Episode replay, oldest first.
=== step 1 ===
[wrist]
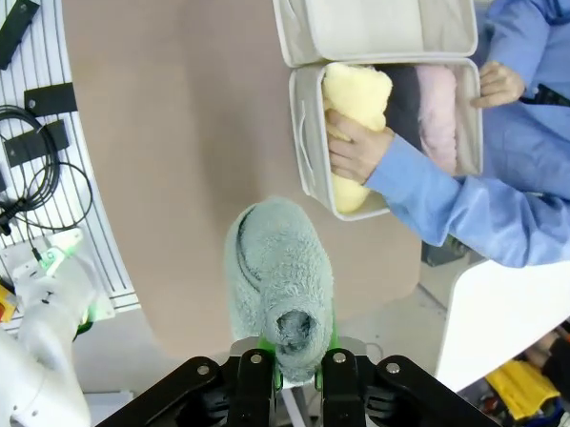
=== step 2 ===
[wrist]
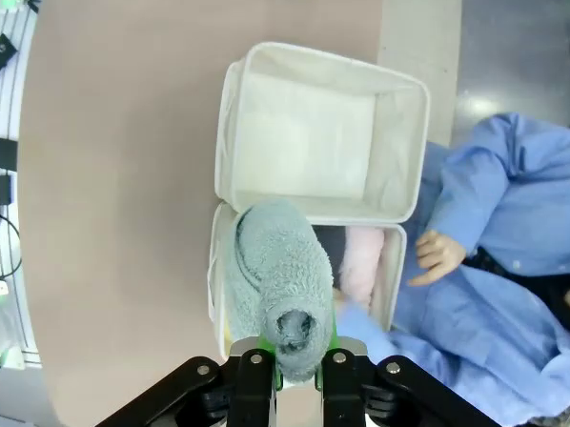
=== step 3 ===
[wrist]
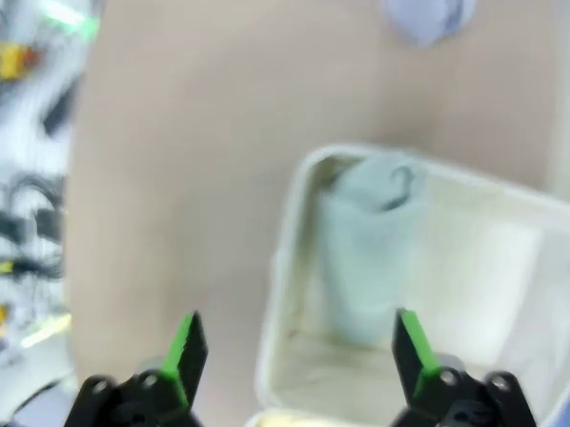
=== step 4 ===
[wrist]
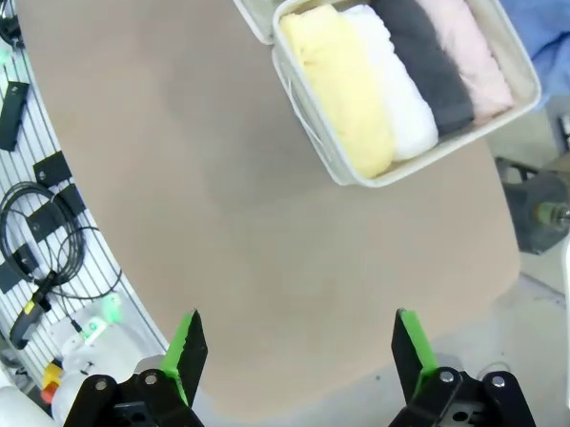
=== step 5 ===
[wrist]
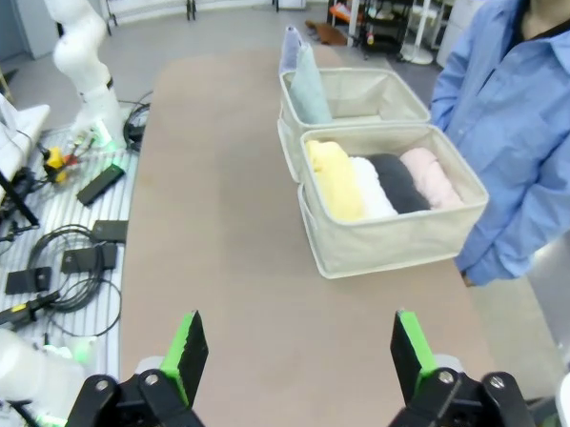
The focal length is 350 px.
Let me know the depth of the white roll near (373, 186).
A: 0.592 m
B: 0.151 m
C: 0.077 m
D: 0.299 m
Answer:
A: 0.592 m
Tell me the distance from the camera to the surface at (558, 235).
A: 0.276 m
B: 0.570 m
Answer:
B: 0.570 m
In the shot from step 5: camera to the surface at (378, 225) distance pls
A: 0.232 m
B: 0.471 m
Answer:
B: 0.471 m
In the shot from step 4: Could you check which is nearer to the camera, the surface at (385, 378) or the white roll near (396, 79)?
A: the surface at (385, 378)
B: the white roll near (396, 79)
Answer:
B: the white roll near (396, 79)
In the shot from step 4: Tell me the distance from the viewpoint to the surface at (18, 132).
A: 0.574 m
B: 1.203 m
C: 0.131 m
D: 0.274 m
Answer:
A: 0.574 m
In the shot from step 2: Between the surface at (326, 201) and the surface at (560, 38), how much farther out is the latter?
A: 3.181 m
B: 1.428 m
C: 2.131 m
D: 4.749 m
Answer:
B: 1.428 m
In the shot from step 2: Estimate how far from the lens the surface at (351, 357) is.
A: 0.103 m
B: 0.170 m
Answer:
A: 0.103 m
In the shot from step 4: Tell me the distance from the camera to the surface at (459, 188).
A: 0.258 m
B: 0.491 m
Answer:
B: 0.491 m
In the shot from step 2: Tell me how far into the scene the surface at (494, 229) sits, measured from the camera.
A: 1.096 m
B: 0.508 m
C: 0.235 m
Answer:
B: 0.508 m
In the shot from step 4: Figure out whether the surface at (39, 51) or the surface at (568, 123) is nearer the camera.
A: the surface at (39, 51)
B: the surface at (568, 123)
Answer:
A: the surface at (39, 51)
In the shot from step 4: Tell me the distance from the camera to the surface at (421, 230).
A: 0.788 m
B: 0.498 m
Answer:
B: 0.498 m
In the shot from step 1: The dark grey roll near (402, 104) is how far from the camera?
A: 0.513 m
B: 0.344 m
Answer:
A: 0.513 m
